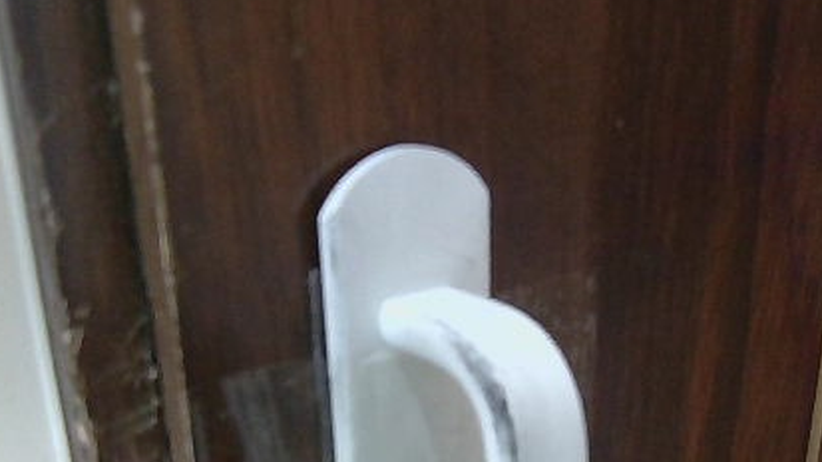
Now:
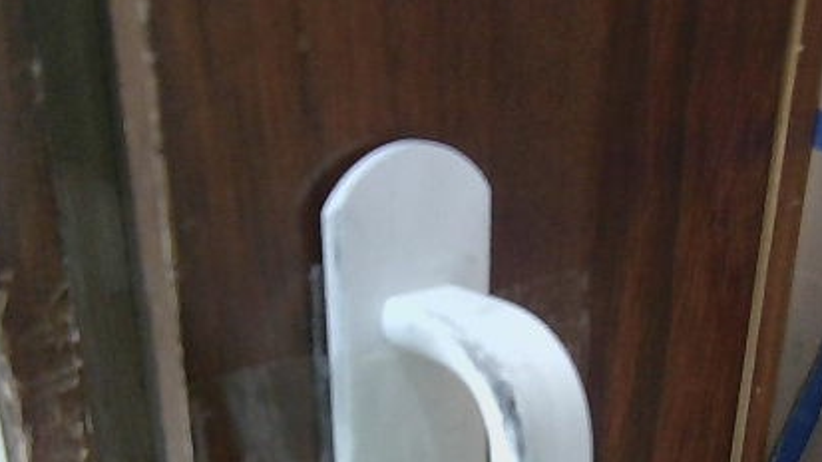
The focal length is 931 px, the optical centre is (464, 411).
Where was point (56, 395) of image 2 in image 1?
[134, 436]
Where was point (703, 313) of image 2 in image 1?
[781, 324]
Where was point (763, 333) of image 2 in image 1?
out of view
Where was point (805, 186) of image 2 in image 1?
out of view
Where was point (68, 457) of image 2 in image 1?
out of view
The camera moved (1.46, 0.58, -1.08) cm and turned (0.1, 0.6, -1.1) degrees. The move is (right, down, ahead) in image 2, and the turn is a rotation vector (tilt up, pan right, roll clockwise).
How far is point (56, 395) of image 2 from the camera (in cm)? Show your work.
Match in image 1: (134, 436)
Lens distortion: small
Corrected for the turn = (134, 436) rotated by (-0.1, -0.6, 1.1) degrees = (123, 431)
Disparity in x = 123 - 56 = 67 px
Pixels from centre = 123 - 464 = -341 px
Depth = (focal length * move right - pixels from centre * move ahead) / disparity = (931 * 1.46 - (-341) * (-1.08)) / 67 = (1359.26 - 368.28) / 67 = 990.98 / 67 = 14.8 cm
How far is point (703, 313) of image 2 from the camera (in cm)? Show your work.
Match in image 1: (781, 324)
Lens distortion: small
Corrected for the turn = (781, 324) rotated by (-0.1, -0.6, 1.1) degrees = (772, 332)
Disparity in x = 772 - 703 = 69 px
Pixels from centre = 772 - 464 = 308 px
Depth = (focal length * move right - pixels from centre * move ahead) / disparity = (931 * 1.46 - 308 * (-1.08)) / 69 = (1359.26 - (-332.64)) / 69 = 1691.9 / 69 = 24.5 cm
